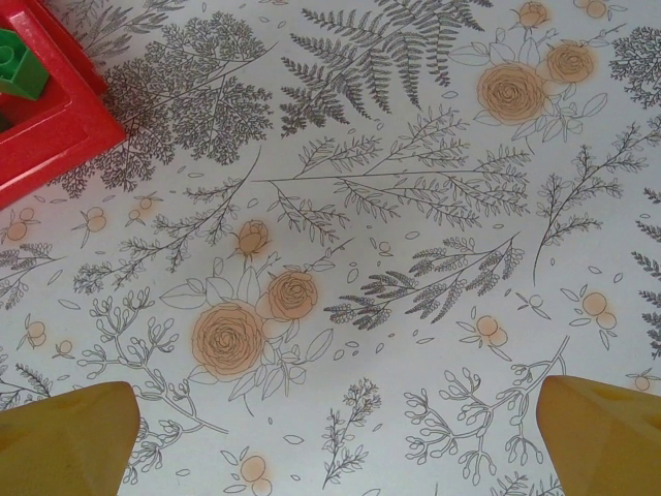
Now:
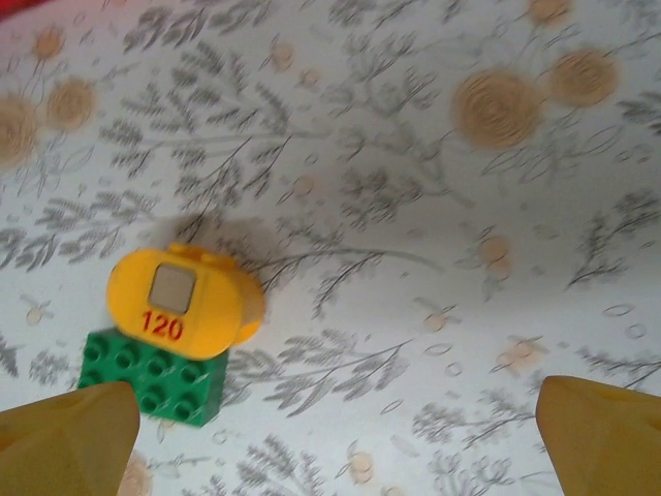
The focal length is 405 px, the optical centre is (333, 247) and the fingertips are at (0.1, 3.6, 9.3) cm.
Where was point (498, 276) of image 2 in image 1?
[263, 493]
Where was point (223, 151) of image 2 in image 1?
out of view
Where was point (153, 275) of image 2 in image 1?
out of view
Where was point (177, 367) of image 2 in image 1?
out of view
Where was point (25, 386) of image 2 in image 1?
out of view
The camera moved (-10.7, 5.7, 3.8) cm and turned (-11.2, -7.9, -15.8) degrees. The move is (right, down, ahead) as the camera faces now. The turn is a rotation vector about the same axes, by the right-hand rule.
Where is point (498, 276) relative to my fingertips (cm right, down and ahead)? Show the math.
In image 1: (263, 493)
Lens distortion: small
Without the rotation = (263, 493) rotated by (11.2, 7.9, 15.8) degrees = (275, 374)
Shift in x = 275 - 498 = -223 px
Pixels from centre = 275 - 333 = -58 px
Depth = (focal length · move right - pixels from centre · move ahead) / shift = (405 · (-10.7) - (-58) · 3.8) / (-223) = (-4333.5 - (-220.4)) / (-223) = -4113.1 / (-223) = 18.4 cm
Right of the camera = (x - centre x) · depth / focal length = (498 - 333) · 18.4 / 405 = 7.5 cm
Down from the camera = (y - centre y) · depth / focal length = (276 - 247) · 18.4 / 405 = 1.3 cm
Offset = (right, down, depth) - fingertips = (7.5, 1.3, 18.4) - (0.1, 3.6, 9.3) = (7.4, -2.3, 9.1) cm
Is that point where the fingertips would close? no
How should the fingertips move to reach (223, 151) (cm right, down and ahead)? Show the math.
In image 1: out of view, so can't triangulate
Depth by eye ≈ 20.4 cm
Right of the camera = (x - centre x) · depth / focal length = (223 - 333) · 20.4 / 405 = -5.5 cm
Down from the camera = (y - centre y) · depth / focal length = (151 - 247) · 20.4 / 405 = -4.8 cm
Offset = (right, down, depth) - fingertips = (-5.5, -4.8, 20.4) - (0.1, 3.6, 9.3) = (-5.6, -8.4, 11.1) cm
Is that point where the fingertips would close? no
